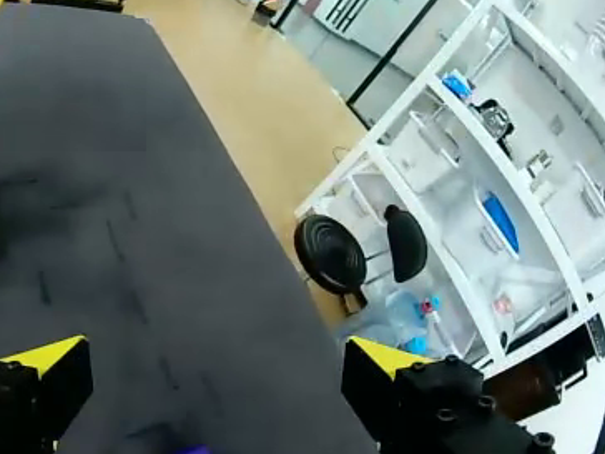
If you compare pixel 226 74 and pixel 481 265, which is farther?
pixel 226 74

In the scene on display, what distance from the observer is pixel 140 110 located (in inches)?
17.73

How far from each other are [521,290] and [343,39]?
274.1cm

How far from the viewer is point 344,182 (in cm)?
163.2

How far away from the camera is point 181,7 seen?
8.354ft

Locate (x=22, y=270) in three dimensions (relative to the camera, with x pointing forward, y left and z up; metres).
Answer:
(0.233, 0.240, -0.040)

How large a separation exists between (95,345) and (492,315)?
144.7 cm

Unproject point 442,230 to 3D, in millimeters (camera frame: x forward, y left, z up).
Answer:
(1355, -576, -15)

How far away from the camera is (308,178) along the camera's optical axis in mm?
2064

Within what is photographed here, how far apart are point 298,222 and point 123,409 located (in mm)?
1556

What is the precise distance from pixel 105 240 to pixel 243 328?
0.170m

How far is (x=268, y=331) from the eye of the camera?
374 mm

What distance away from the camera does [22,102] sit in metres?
0.321

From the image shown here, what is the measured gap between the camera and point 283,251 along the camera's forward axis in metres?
0.464

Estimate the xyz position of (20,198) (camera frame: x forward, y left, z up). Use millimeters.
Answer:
(264, 274, 28)

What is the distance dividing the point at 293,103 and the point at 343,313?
1.631 meters

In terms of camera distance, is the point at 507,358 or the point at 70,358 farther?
the point at 507,358

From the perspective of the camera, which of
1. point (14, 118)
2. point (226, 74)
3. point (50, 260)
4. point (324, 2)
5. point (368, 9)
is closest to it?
point (50, 260)

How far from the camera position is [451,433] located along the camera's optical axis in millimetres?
62

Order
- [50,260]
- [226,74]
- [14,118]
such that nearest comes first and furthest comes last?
[50,260] → [14,118] → [226,74]

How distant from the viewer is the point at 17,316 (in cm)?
21.1

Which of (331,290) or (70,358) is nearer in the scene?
(70,358)

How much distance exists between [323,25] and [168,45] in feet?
5.908
